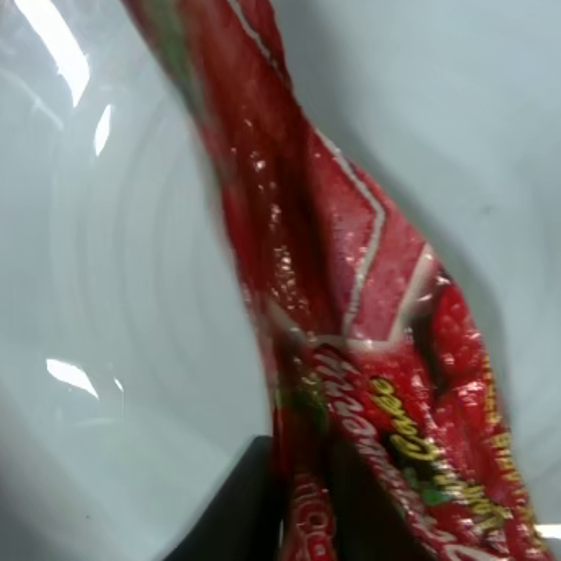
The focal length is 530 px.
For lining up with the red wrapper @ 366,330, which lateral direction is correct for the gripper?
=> right
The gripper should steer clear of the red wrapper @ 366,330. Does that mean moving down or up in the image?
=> down
